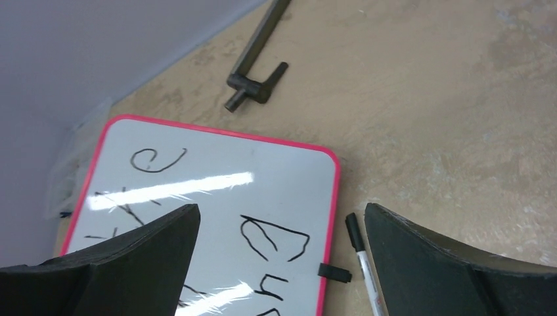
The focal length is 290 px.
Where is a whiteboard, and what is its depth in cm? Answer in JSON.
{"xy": [260, 181], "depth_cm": 31.8}
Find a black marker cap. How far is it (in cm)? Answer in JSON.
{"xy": [355, 233], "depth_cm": 31.5}
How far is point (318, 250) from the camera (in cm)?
30.1
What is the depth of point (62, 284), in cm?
5.4
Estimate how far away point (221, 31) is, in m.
0.583
